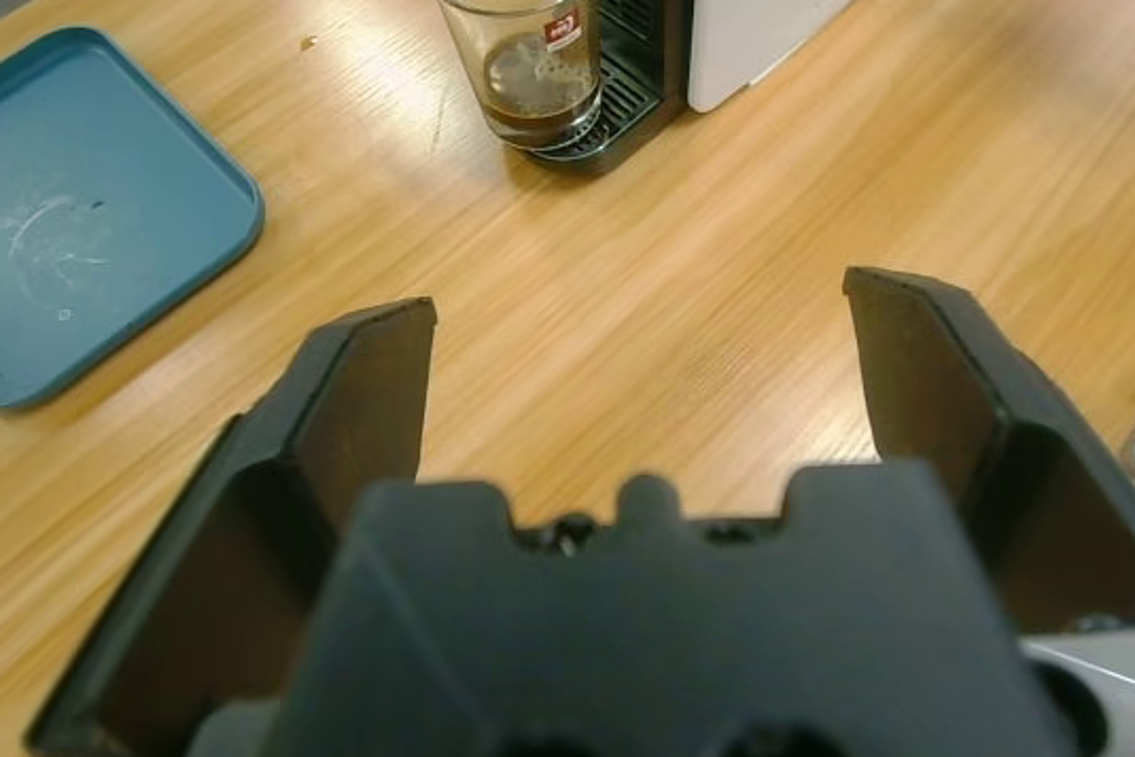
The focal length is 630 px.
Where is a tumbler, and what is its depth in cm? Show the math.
Pixel: (525, 18)
Edge pixels: (450, 32), (599, 17)
Size in the image = √((599 − 450)² + (32 − 17)²) = 150 px
Actual size ≈ 6.6 cm
Depth = focal length × actual size / size in the image = 630 × 6.6 / 150 = 27.7 cm
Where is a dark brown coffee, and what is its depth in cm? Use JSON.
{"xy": [533, 104], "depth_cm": 30.3}
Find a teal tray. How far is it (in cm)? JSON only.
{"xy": [66, 213], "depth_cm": 34.4}
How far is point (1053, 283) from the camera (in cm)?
32.0
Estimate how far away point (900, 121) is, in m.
0.365
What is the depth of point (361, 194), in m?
0.348
